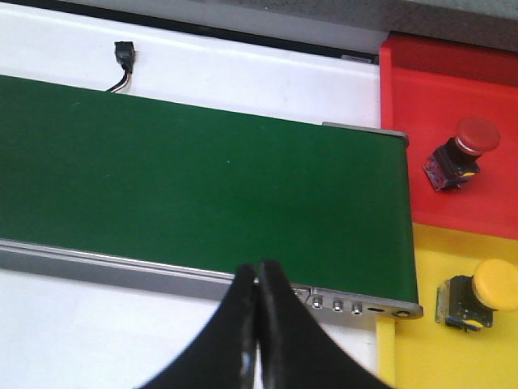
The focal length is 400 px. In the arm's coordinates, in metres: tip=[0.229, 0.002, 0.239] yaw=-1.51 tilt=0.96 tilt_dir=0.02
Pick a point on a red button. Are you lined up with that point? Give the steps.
Red button: pixel (479, 134)
Where the gripper would land if lowered straight down: (252, 382)
Offset right in the image ~ 0.202 m
Offset up in the image ~ 0.196 m
Image right, in the arm's axes = (cos(yaw), sin(yaw)) = (cos(-1.51), sin(-1.51)) = (0.061, -0.998)
Image up, in the arm's axes = (-sin(yaw), cos(yaw)) = (0.998, 0.061)
Move = offset right * image right + offset up * image up = 0.202 * (0.061, -0.998) + 0.196 * (0.998, 0.061) = (0.208, -0.190) m
New position = tip + move = (0.229, 0.002) + (0.208, -0.190) = (0.437, -0.188) m
Distance to move = sqrt(0.208**2 + (-0.190)**2) = 0.282 m
Lined up (within 0.02 m)? 0.282 >= 0.02, so no
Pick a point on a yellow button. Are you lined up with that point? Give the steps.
Yellow button: pixel (495, 277)
Where the gripper would land if lowered straight down: (252, 382)
Offset right in the image ~ 0.173 m
Offset up in the image ~ 0.066 m
Image right, in the arm's axes = (cos(yaw), sin(yaw)) = (cos(-1.51), sin(-1.51)) = (0.061, -0.998)
Image up, in the arm's axes = (-sin(yaw), cos(yaw)) = (0.998, 0.061)
Move = offset right * image right + offset up * image up = 0.173 * (0.061, -0.998) + 0.066 * (0.998, 0.061) = (0.076, -0.169) m
New position = tip + move = (0.229, 0.002) + (0.076, -0.169) = (0.305, -0.167) m
Distance to move = sqrt(0.076**2 + (-0.169)**2) = 0.185 m
Lined up (within 0.02 m)? 0.185 >= 0.02, so no
